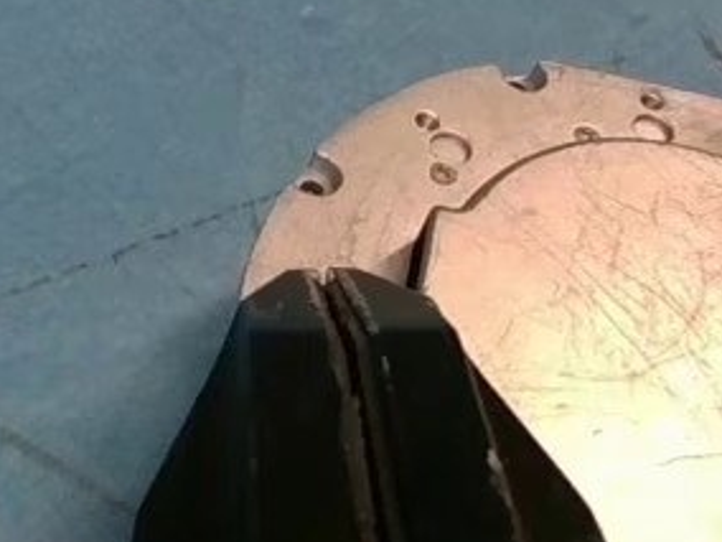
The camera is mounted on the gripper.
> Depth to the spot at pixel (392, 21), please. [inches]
7.4 inches.
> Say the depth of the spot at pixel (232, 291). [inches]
5.7 inches.
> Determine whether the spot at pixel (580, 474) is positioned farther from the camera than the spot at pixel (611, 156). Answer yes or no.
No.
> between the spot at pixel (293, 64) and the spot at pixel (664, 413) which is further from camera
The spot at pixel (293, 64).
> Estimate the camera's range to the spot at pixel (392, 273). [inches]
4.8 inches.
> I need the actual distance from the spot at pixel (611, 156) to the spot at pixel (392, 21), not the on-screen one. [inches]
2.7 inches.
